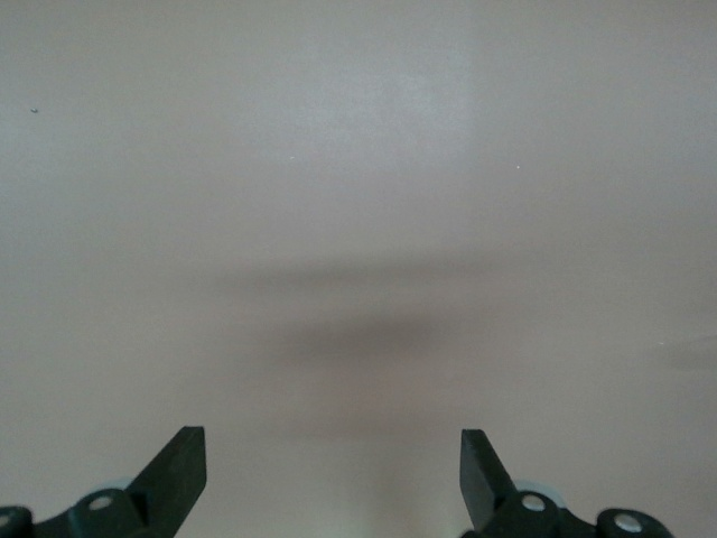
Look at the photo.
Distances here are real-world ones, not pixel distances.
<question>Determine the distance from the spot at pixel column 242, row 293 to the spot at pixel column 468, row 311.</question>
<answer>Around 29.5 cm, point to point.</answer>
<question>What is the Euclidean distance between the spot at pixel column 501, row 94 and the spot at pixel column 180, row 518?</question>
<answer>I'd say 52.3 cm.</answer>
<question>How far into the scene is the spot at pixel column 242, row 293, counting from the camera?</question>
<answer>The spot at pixel column 242, row 293 sits about 56.4 cm away.</answer>
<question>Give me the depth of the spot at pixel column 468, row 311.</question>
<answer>About 56.5 cm from the camera.</answer>
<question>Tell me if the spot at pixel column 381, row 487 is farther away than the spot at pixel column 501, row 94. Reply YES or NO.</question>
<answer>YES</answer>
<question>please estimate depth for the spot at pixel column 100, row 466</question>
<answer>62.1 cm, roughly.</answer>
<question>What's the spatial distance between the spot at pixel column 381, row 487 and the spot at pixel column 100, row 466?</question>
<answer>It comes to 40.7 cm.</answer>
